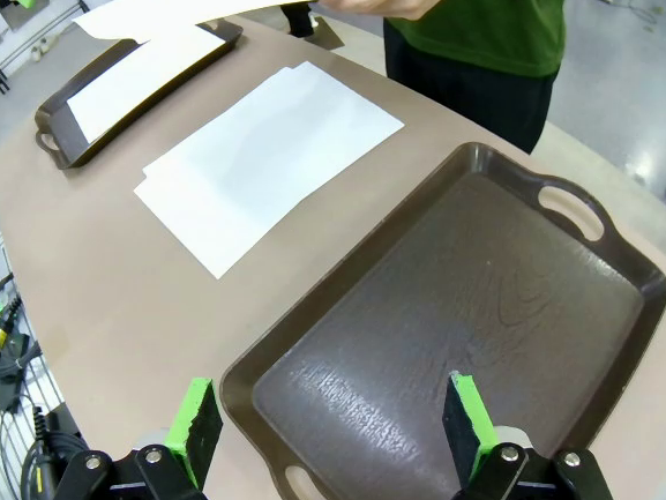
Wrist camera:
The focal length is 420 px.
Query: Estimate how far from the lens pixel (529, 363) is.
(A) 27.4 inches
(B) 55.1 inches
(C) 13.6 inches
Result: (C)
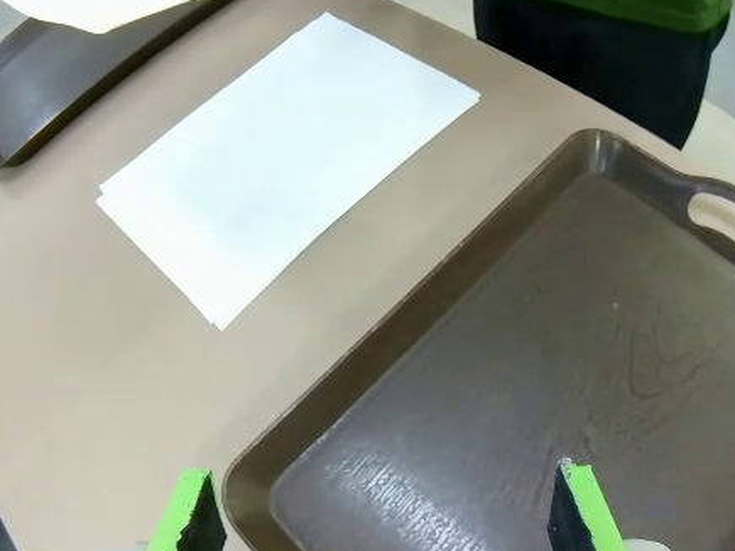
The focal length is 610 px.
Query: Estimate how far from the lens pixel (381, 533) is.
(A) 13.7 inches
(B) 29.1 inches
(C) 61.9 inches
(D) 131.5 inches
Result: (A)
